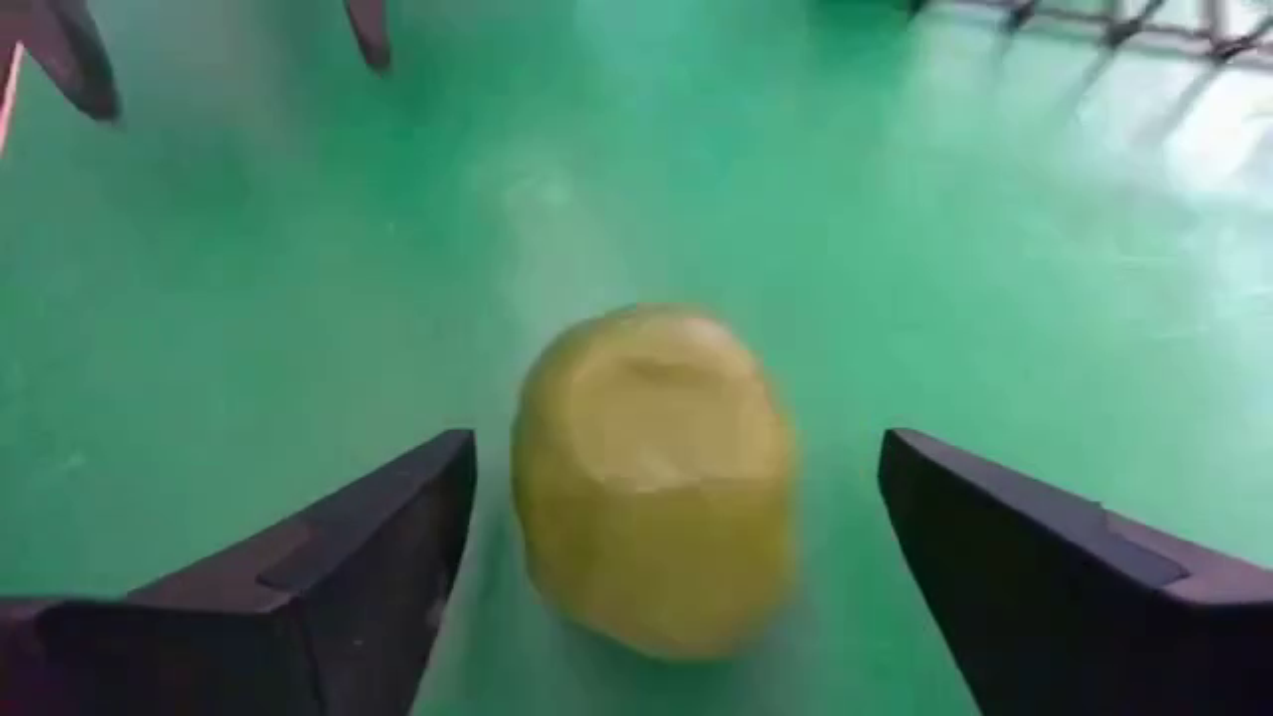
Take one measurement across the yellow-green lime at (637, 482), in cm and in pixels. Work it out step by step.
Real span ~ 3.9 cm
Edges: (512, 482), (790, 482)
Span in pixels = 790 - 512 = 278 px
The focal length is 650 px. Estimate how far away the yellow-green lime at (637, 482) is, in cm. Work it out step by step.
Depth = focal length * real span / span in pixels = 650 * 3.9 / 278 = 9.1 cm
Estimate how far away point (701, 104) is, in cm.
15.9
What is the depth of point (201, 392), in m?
0.129
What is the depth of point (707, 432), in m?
0.087
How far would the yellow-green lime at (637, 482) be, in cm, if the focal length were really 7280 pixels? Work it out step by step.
Depth = focal length * real span / span in pixels = 7280 * 3.9 / 278 = 102.1 cm
